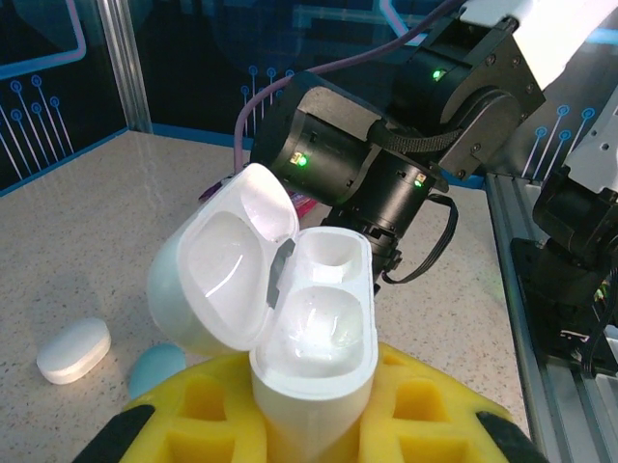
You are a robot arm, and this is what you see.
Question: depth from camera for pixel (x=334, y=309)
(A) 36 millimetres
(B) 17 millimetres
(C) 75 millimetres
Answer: C

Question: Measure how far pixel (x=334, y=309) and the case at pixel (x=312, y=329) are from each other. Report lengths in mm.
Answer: 7 millimetres

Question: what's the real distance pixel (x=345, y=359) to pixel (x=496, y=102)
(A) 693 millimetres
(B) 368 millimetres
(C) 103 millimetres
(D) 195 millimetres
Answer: D

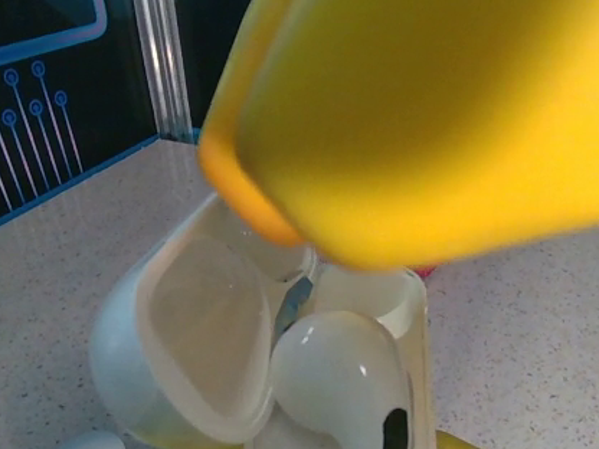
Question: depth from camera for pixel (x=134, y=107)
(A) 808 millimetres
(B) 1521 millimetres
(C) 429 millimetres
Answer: A

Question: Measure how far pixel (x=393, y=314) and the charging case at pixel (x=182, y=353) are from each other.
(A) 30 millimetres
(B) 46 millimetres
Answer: B

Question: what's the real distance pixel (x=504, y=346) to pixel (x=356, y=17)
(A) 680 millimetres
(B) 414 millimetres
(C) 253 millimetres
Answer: B

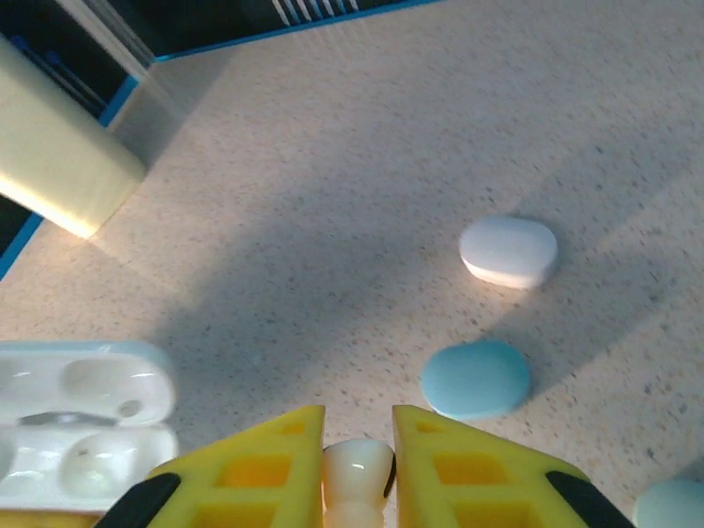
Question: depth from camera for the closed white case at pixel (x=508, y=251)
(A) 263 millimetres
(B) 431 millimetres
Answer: A

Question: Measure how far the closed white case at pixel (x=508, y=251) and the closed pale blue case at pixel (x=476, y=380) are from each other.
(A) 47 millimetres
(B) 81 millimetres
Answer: B

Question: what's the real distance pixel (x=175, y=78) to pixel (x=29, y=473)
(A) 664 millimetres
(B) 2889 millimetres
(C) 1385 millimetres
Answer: A

